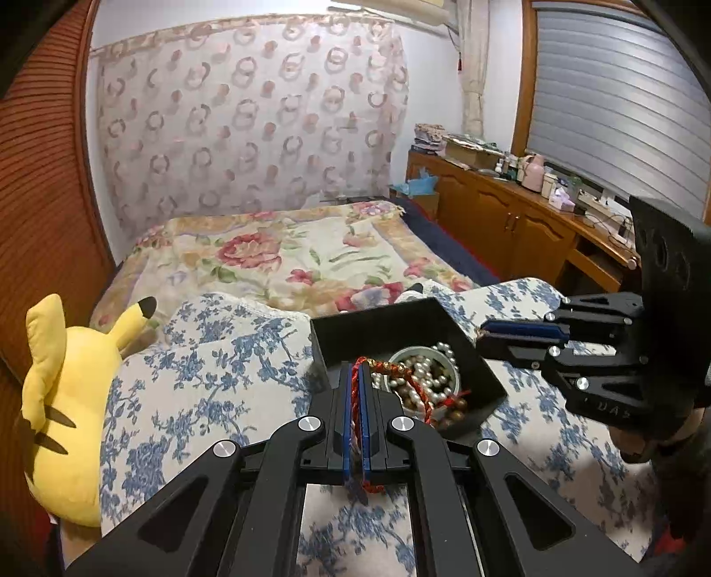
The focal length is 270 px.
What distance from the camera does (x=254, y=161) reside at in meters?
1.653

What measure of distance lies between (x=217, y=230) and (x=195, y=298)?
1.997 ft

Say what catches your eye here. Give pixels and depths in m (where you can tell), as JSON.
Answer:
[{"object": "black open box", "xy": [377, 328], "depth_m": 0.263}, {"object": "floral quilt", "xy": [289, 262], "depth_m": 0.941}, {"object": "round dish", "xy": [422, 351], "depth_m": 0.251}, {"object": "yellow Pikachu plush", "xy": [67, 399]}, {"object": "wooden cabinet", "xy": [512, 213], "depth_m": 1.305}, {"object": "red braided cord bracelet", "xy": [355, 399]}]

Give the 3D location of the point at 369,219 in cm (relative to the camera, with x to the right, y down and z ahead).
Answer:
(6.9, -39.3, 126.2)

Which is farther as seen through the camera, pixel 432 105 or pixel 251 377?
pixel 432 105

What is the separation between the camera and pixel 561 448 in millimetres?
189

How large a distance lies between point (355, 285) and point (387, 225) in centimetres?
51.1

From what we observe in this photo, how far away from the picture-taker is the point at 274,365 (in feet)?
0.866

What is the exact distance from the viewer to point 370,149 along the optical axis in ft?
6.168

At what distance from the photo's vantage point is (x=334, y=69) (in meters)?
1.405

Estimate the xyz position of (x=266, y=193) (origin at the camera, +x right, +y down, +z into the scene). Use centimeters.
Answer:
(-66.0, -80.5, 183.9)

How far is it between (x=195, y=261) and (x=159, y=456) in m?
0.900

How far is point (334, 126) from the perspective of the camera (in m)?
1.695

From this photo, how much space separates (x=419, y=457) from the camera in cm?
6.4

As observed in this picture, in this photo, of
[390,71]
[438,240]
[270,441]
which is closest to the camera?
[270,441]

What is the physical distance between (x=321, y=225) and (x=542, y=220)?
1.128 m

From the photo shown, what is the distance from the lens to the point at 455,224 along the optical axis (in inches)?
69.16

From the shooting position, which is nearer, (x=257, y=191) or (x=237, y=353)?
(x=237, y=353)
